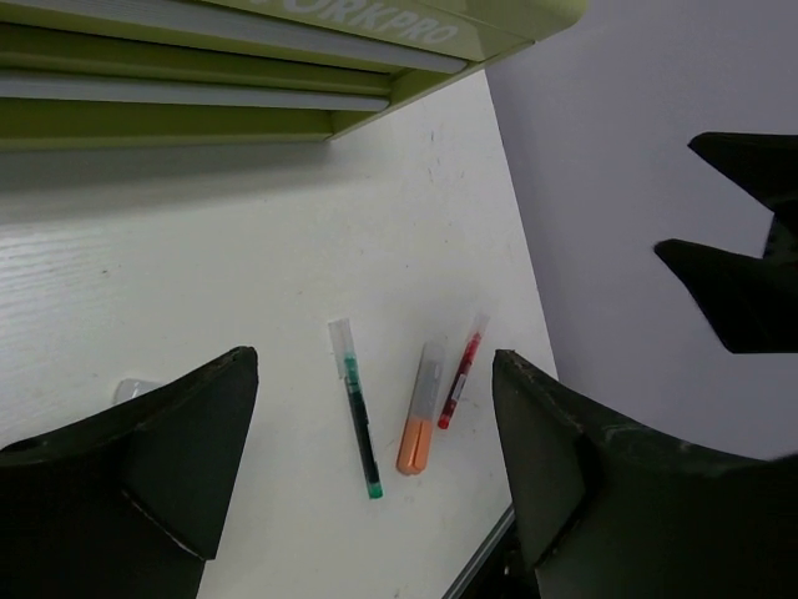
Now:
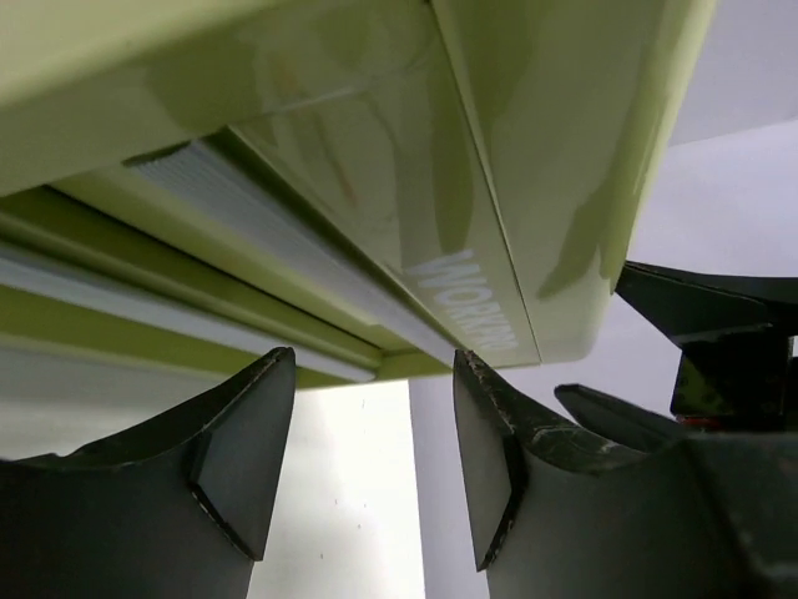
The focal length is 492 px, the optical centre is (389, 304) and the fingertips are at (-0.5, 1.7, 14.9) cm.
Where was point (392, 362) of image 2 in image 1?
[400, 85]
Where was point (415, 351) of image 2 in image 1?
[410, 69]
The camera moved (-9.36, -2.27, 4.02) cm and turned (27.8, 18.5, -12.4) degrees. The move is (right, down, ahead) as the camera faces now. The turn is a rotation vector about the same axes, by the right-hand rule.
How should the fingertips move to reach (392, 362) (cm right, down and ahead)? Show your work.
In image 1: (400, 85)
Lens distortion: small
Without the rotation = (400, 85) rotated by (-27.8, -18.5, 12.4) degrees = (261, 324)
Shift in x = 261 − 392 = -131 px
Pixels from centre = 261 − 389 = -128 px
Depth = (focal length × move right − pixels from centre × move ahead) ÷ shift = (492 × (-9.36) − (-128) × 4.02) ÷ (-131) = (-4605.12 − (-514.56)) ÷ (-131) = -4090.56 ÷ (-131) = 31.2 cm
Right of the camera = (x − centre x) × depth ÷ focal length = (392 − 389) × 31.2 ÷ 492 = 0.2 cm
Down from the camera = (y − centre y) × depth ÷ focal length = (362 − 304) × 31.2 ÷ 492 = 3.7 cm
From the fingertips = (right, down, depth) − fingertips = (0.2, 3.7, 31.2) − (-0.5, 1.7, 14.9) = (0.7, 2.0, 16.3) cm
Is that point where the fingertips would close? no
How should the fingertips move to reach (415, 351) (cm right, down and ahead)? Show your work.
In image 1: (410, 69)
Lens distortion: small
Without the rotation = (410, 69) rotated by (-27.8, -18.5, 12.4) degrees = (274, 313)
Shift in x = 274 − 415 = -141 px
Pixels from centre = 274 − 389 = -115 px
Depth = (focal length × move right − pixels from centre × move ahead) ÷ shift = (492 × (-9.36) − (-115) × 4.02) ÷ (-141) = (-4605.12 − (-462.3)) ÷ (-141) = -4142.82 ÷ (-141) = 29.4 cm
Right of the camera = (x − centre x) × depth ÷ focal length = (415 − 389) × 29.4 ÷ 492 = 1.6 cm
Down from the camera = (y − centre y) × depth ÷ focal length = (351 − 304) × 29.4 ÷ 492 = 2.8 cm
From the fingertips = (right, down, depth) − fingertips = (1.6, 2.8, 29.4) − (-0.5, 1.7, 14.9) = (2.1, 1.1, 14.5) cm
Is that point where the fingertips would close? no
